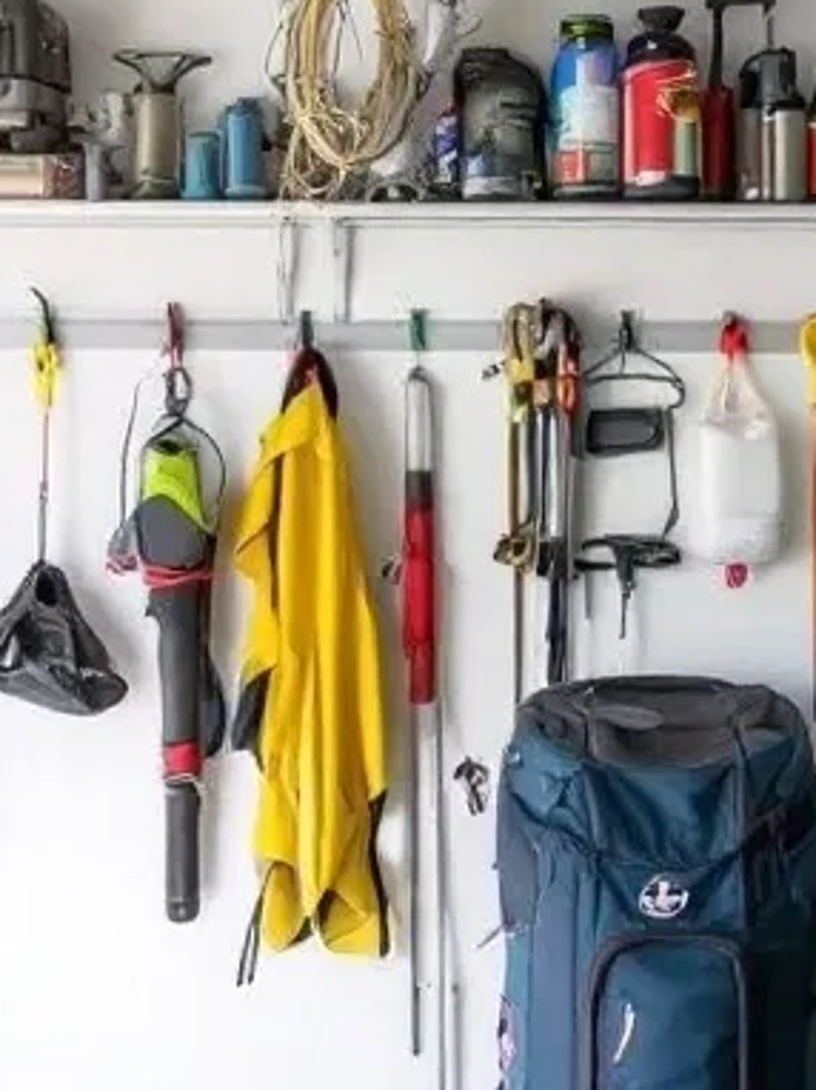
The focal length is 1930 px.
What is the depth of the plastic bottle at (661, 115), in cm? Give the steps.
Endpoints: (661, 5), (661, 201)
True size ≈ 29.7 cm
Apparent size = 201 - 5 = 196 px
Depth = focal length · true size / apparent size = 1930 · 29.7 / 196 = 292.5 cm
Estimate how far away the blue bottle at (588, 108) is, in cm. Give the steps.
Endpoints: (583, 15), (583, 200)
True size ≈ 28.6 cm
Apparent size = 200 - 15 = 185 px
Depth = focal length · true size / apparent size = 1930 · 28.6 / 185 = 298.4 cm
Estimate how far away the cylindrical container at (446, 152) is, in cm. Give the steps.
Endpoints: (450, 104), (450, 200)
True size ≈ 15.1 cm
Apparent size = 200 - 104 = 96 px
Depth = focal length · true size / apparent size = 1930 · 15.1 / 96 = 303.6 cm
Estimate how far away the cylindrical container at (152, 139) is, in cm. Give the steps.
Endpoints: (156, 89), (156, 191)
True size ≈ 16.1 cm
Apparent size = 191 - 89 = 102 px
Depth = focal length · true size / apparent size = 1930 · 16.1 / 102 = 304.6 cm
